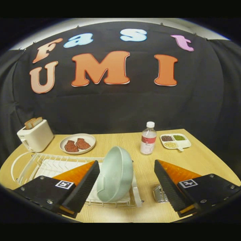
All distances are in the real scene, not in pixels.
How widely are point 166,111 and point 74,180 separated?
2.257 feet

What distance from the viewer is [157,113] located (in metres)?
0.672

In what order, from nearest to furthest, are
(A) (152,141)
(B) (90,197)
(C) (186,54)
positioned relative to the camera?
(B) (90,197) → (A) (152,141) → (C) (186,54)

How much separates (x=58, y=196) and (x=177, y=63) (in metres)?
0.792

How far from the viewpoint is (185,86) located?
59.4 centimetres

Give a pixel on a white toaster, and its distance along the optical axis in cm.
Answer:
(35, 136), 42.4 cm

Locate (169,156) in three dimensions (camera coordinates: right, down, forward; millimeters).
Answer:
(215, 181, 426)

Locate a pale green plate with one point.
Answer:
(115,173)

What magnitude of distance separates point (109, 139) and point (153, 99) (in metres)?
0.376

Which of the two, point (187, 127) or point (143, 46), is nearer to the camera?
point (143, 46)

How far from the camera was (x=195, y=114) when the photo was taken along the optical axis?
2.167 feet

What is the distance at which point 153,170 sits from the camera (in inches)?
14.25

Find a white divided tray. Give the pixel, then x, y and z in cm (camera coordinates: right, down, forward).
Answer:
[176, 142], at (28.7, 12.5, 50.0)

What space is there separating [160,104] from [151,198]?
0.586 metres

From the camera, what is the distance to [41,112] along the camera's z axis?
68.1 cm

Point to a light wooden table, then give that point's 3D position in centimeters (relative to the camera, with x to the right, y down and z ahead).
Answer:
(201, 160), at (35.9, 20.0, 35.8)

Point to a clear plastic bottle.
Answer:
(148, 138)

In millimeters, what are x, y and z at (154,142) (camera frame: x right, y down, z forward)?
(139, 103, 422)

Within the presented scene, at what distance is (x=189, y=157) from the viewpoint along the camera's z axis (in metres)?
0.394

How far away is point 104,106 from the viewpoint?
0.663 metres

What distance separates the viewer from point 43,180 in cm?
6.4

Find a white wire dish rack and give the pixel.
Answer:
[40, 162]

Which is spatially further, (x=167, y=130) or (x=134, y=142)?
(x=167, y=130)
